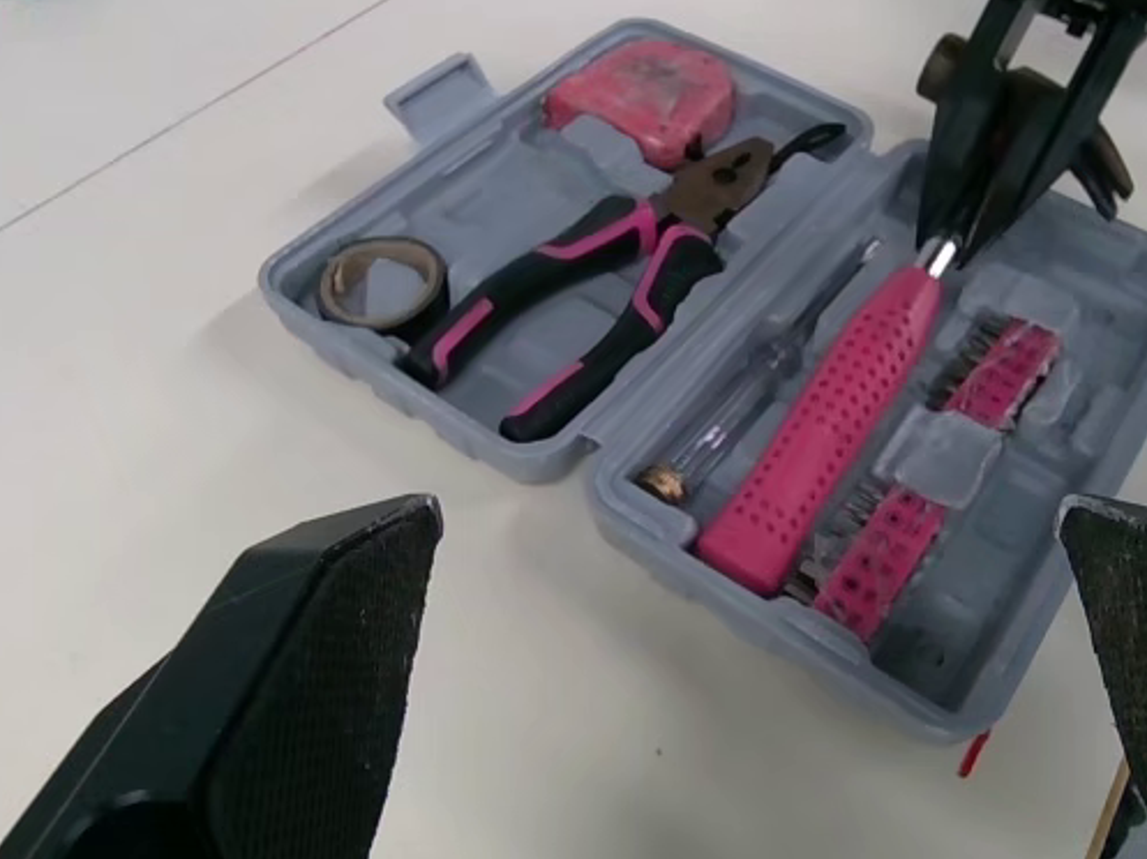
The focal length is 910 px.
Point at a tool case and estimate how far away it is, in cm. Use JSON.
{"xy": [490, 185], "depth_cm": 32.3}
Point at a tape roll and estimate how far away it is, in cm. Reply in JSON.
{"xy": [402, 301], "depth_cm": 29.1}
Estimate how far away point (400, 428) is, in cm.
27.2
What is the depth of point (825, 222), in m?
0.310
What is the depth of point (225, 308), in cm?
29.6
